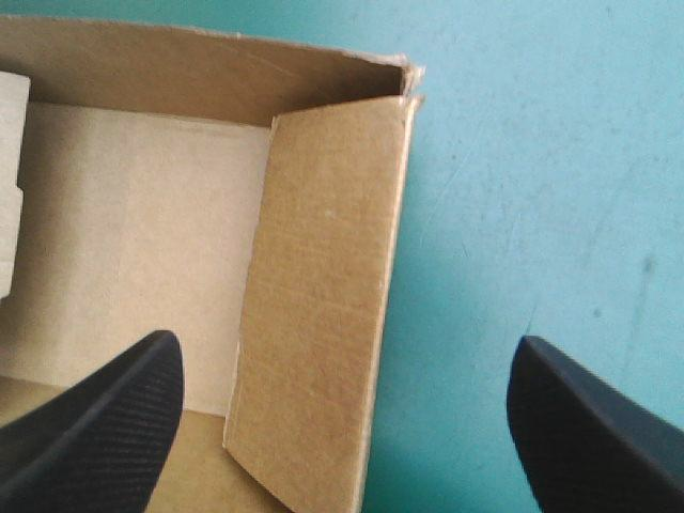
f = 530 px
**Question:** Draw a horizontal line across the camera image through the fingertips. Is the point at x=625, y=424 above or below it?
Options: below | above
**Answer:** below

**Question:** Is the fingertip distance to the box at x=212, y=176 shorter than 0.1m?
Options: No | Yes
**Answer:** No

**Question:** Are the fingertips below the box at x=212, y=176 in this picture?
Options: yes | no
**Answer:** yes

